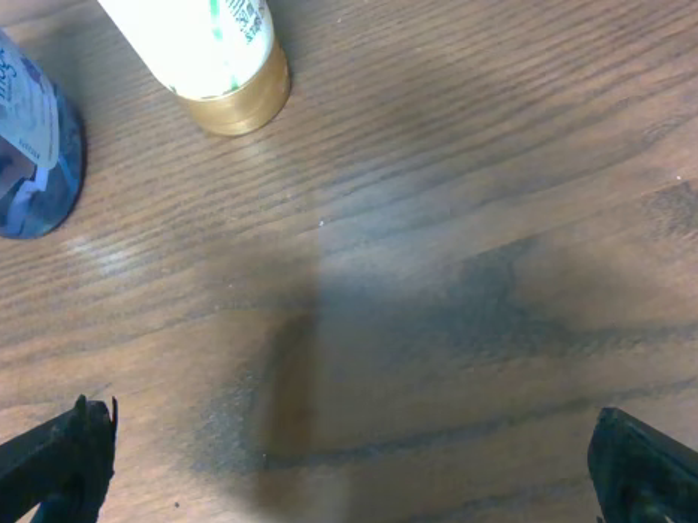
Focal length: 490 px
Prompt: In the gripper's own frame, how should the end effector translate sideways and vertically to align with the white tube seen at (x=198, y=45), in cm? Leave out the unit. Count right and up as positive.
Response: -5, 7

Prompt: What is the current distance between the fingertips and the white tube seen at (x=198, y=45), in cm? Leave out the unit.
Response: 13

